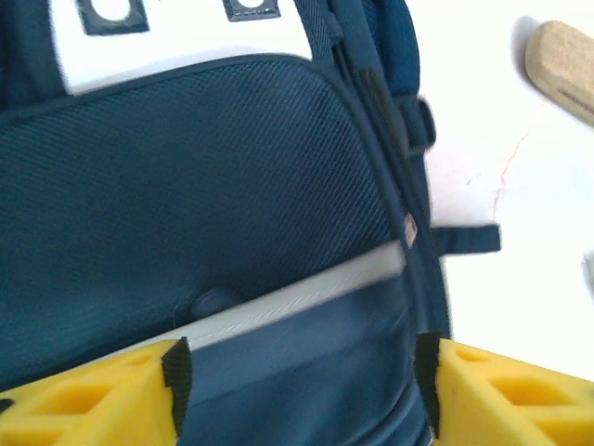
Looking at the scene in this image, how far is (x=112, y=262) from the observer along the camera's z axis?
134mm

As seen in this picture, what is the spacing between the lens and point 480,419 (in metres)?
0.068

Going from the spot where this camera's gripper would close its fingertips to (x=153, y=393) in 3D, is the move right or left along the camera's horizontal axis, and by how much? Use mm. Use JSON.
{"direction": "left", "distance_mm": 33}

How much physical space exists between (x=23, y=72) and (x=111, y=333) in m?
0.101

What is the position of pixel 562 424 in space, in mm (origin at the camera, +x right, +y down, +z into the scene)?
(42, 32, 57)

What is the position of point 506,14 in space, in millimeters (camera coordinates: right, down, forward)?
(204, -203, 352)

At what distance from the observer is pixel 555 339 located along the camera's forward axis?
0.342 meters

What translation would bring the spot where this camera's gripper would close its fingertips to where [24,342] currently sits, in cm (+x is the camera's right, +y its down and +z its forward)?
(-9.8, 0.7, 3.4)

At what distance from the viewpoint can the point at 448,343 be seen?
8.5cm

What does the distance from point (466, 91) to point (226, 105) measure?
0.266 metres

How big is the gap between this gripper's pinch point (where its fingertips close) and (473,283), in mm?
266

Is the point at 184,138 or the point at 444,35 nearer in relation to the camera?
the point at 184,138

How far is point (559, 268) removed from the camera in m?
0.351

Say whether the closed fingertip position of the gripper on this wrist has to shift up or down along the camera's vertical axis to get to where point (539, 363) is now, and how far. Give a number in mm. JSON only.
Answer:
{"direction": "down", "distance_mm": 95}

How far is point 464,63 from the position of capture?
32.9 cm

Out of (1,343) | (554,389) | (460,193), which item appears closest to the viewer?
(554,389)

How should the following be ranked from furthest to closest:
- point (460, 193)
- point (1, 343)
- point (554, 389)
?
point (460, 193)
point (1, 343)
point (554, 389)

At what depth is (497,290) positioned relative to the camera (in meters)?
0.321

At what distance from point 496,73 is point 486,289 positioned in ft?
0.661

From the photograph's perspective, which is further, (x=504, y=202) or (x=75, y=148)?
(x=504, y=202)

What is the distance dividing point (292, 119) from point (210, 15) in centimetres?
5.7

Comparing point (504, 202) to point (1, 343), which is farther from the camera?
point (504, 202)

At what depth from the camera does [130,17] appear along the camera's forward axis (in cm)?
14.4

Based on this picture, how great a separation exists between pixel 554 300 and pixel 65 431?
0.407 metres

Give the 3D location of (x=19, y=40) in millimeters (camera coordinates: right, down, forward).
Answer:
(-101, -66, 131)

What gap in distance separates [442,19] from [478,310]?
0.259 meters

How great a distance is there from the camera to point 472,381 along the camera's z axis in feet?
0.229
